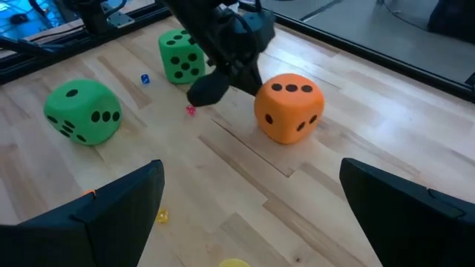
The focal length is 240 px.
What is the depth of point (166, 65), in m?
0.461
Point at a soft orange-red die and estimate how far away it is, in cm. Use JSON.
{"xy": [289, 102], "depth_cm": 33.5}
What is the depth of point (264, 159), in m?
0.374
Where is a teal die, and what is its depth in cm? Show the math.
Position in the image: (182, 52)
Opposite edges: (176, 30), (189, 82)
Apparent size = √((189 - 176)² + (82 - 30)²) = 54 px
Physical size ≈ 10.4 cm
Depth = focal length · physical size / apparent size = 240 · 10.4 / 54 = 46.2 cm
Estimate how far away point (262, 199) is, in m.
0.332
